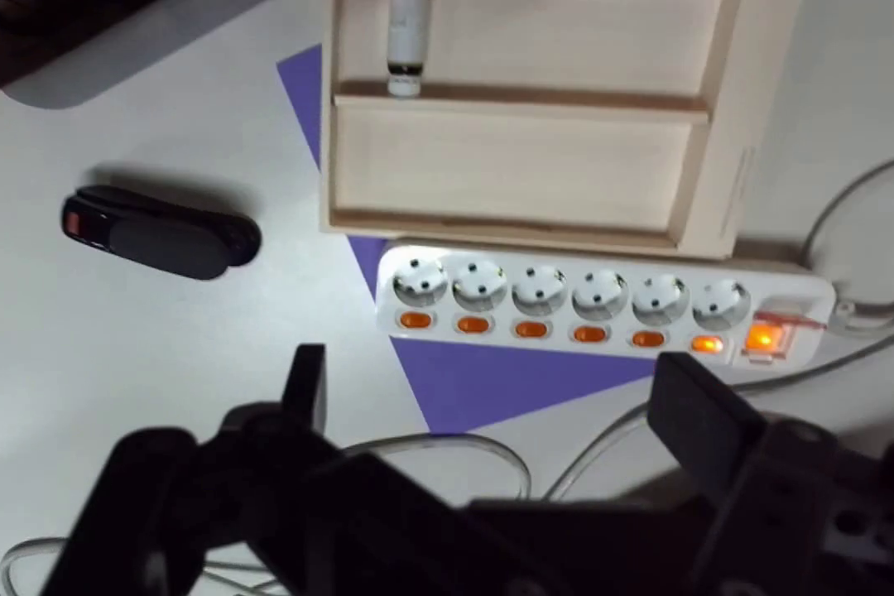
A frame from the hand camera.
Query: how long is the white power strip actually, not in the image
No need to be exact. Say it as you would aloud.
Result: thirty-two centimetres
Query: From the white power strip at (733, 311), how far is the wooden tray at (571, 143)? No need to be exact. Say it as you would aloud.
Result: eighteen centimetres
